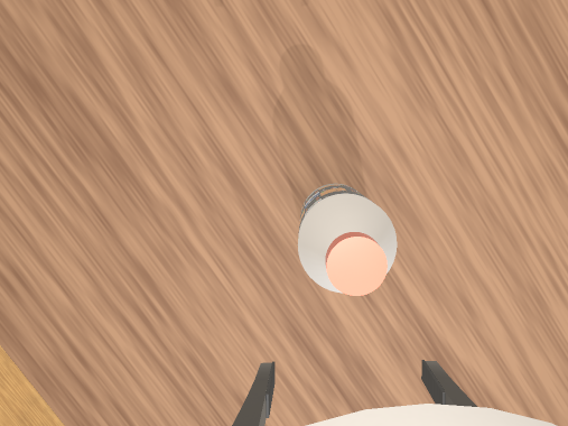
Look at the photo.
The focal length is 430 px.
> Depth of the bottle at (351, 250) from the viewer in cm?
20.9
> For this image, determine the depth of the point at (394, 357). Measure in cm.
38.6
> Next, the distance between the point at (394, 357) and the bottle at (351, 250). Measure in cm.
22.1
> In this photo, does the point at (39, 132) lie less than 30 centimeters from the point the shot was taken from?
no
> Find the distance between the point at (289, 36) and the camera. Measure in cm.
35.5
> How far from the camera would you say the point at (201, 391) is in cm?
40.0
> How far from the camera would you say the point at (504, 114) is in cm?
35.3
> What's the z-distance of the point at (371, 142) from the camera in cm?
36.2
